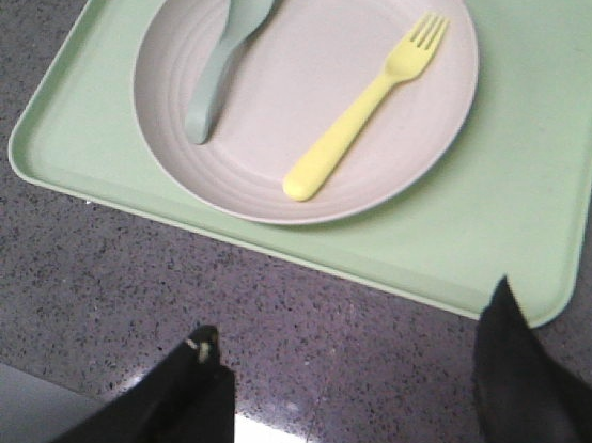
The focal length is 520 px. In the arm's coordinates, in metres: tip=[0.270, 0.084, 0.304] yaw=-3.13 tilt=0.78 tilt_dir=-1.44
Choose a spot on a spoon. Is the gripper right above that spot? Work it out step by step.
Spoon: at (254, 1)
Spot straight below the gripper: (394, 411)
Error right in the picture ≈ -0.082 m
Error up in the picture ≈ 0.280 m
Picture right, in the arm's axes = (cos(yaw), sin(yaw)) = (cos(-3.13), sin(-3.13)) = (-1.000, -0.012)
Picture up, in the arm's axes = (-sin(yaw), cos(yaw)) = (0.012, -1.000)
Move = error right * picture right + error up * picture up = -0.082 * (-1.000, -0.012) + 0.280 * (0.012, -1.000) = (0.085, -0.279) m
New position = tip + move = (0.270, 0.084) + (0.085, -0.279) = (0.355, -0.195) m
Distance to move = sqrt(0.085^2 + (-0.279)^2) = 0.292 m
Lined up (within 0.02 m)? 0.292 >= 0.02, so no
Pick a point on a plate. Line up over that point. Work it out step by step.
Plate: at (333, 28)
Spot straight below the gripper: (394, 411)
Error right in the picture ≈ -0.027 m
Error up in the picture ≈ 0.260 m
Picture right, in the arm's axes = (cos(yaw), sin(yaw)) = (cos(-3.13), sin(-3.13)) = (-1.000, -0.012)
Picture up, in the arm's axes = (-sin(yaw), cos(yaw)) = (0.012, -1.000)
Move = error right * picture right + error up * picture up = -0.027 * (-1.000, -0.012) + 0.260 * (0.012, -1.000) = (0.030, -0.260) m
New position = tip + move = (0.270, 0.084) + (0.030, -0.260) = (0.300, -0.176) m
Distance to move = sqrt(0.030^2 + (-0.260)^2) = 0.262 m
Lined up before the move (within 0.02 m)? 0.262 >= 0.02, so no
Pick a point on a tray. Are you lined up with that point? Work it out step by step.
Tray: at (499, 209)
Spot straight below the gripper: (394, 411)
Error right in the picture ≈ 0.071 m
Error up in the picture ≈ 0.113 m
Picture right, in the arm's axes = (cos(yaw), sin(yaw)) = (cos(-3.13), sin(-3.13)) = (-1.000, -0.012)
Picture up, in the arm's axes = (-sin(yaw), cos(yaw)) = (0.012, -1.000)
Move = error right * picture right + error up * picture up = 0.071 * (-1.000, -0.012) + 0.113 * (0.012, -1.000) = (-0.070, -0.114) m
New position = tip + move = (0.270, 0.084) + (-0.070, -0.114) = (0.200, -0.030) m
Distance to move = sqrt((-0.070)^2 + (-0.114)^2) = 0.134 m
Lined up (within 0.02 m)? 0.134 >= 0.02, so no
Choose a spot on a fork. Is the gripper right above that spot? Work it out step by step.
Fork: at (411, 54)
Spot straight below the gripper: (394, 411)
Error right in the picture ≈ 0.028 m
Error up in the picture ≈ 0.229 m
Picture right, in the arm's axes = (cos(yaw), sin(yaw)) = (cos(-3.13), sin(-3.13)) = (-1.000, -0.012)
Picture up, in the arm's axes = (-sin(yaw), cos(yaw)) = (0.012, -1.000)
Move = error right * picture right + error up * picture up = 0.028 * (-1.000, -0.012) + 0.229 * (0.012, -1.000) = (-0.025, -0.229) m
New position = tip + move = (0.270, 0.084) + (-0.025, -0.229) = (0.245, -0.145) m
Distance to move = sqrt((-0.025)^2 + (-0.229)^2) = 0.230 m
Lined up (within 0.02 m)? 0.230 >= 0.02, so no
